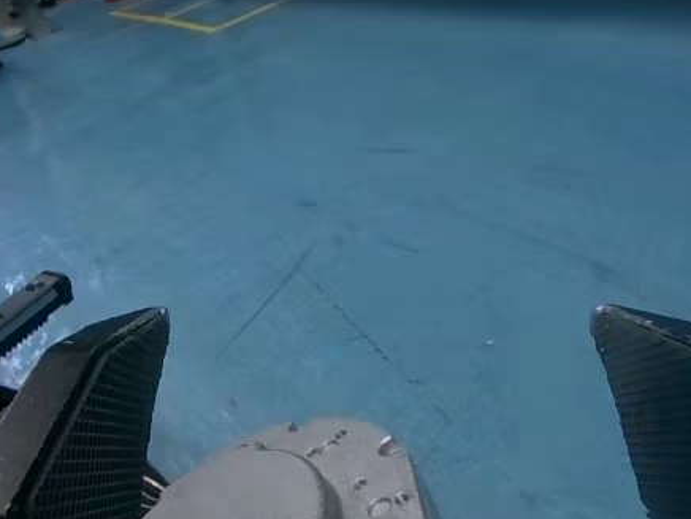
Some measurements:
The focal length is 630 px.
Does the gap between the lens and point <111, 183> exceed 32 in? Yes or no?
no
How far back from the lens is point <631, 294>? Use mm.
From the lens, point <631, 294> is about 232 mm away.
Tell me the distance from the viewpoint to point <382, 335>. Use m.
The distance from the camera to point <382, 335> is 0.239 m.
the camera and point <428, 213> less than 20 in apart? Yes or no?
yes
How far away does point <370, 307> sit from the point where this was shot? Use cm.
Point <370, 307> sits 25.3 cm from the camera.
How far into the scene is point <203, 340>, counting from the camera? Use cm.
Measured from the camera, point <203, 340> is 25.6 cm away.
